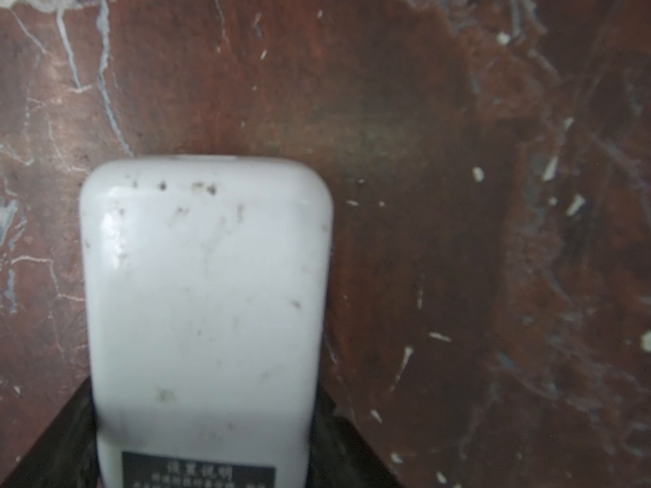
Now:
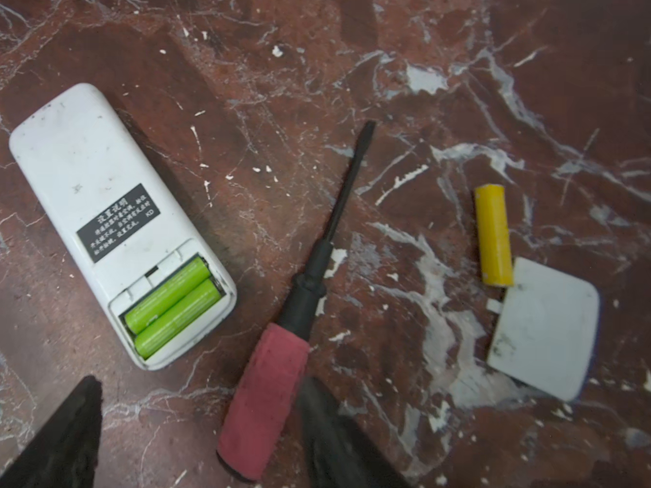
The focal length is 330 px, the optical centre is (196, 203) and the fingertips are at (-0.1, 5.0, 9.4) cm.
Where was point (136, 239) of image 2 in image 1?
out of view
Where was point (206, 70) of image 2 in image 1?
[516, 274]
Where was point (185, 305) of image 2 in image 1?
out of view
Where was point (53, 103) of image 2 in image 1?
[226, 185]
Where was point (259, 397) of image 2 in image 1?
out of view
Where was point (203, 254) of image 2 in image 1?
out of view
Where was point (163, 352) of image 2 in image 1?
out of view
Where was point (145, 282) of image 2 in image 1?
out of view
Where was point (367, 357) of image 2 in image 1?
out of view
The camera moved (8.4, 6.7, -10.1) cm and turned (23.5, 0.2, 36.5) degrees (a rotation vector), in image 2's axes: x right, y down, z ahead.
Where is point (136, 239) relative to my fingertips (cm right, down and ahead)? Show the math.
Match in image 1: out of view, so can't triangulate
Depth ≈ 15.2 cm
Right of the camera = (x - centre x) × depth / focal length = (136 - 196) × 15.2 / 330 = -2.8 cm
Down from the camera = (y - centre y) × depth / focal length = (239 - 203) × 15.2 / 330 = 1.7 cm
Offset = (right, down, depth) - fingertips = (-2.8, 1.7, 15.2) - (-0.1, 5.0, 9.4) = (-2.7, -3.3, 5.8) cm
Between the fingers? no
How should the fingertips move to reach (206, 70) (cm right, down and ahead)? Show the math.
Match in image 1: (516, 274)
Lens distortion: small
Without the rotation = (516, 274) rotated by (-23.5, -0.2, -36.5) degrees = (548, 193)
Parallax in x = 548 - 206 = 342 px
Pixels from centre = 548 - 196 = 352 px
Depth = (focal length × move right - pixels from centre × move ahead) / parallax = (330 × 8.4 - 352 × (-10.1)) / 342 = (2772 - (-3555.2)) / 342 = 6327.2 / 342 = 18.5 cm
Right of the camera ≈ 0.6 cm
Down from the camera ≈ -7.0 cm
Offset = (right, down, depth) - fingertips = (0.6, -7.0, 18.5) - (-0.1, 5.0, 9.4) = (0.7, -12.0, 9.1) cm
Between the fingers? no
